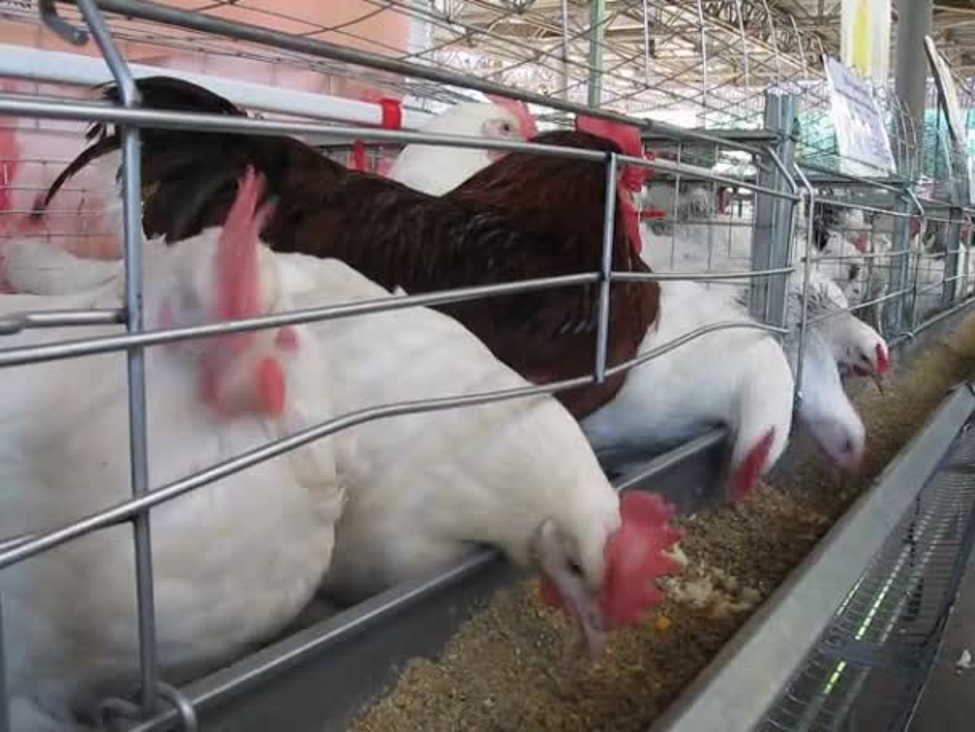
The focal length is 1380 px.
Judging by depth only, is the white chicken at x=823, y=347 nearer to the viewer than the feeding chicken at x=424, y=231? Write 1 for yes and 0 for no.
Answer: 0
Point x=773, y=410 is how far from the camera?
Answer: 1119 mm.
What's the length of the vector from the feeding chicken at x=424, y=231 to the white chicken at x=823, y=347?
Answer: 486 mm.
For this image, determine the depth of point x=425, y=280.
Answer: 1006 mm.
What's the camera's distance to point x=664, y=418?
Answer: 1124 mm.
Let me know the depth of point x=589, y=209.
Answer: 1068 mm.
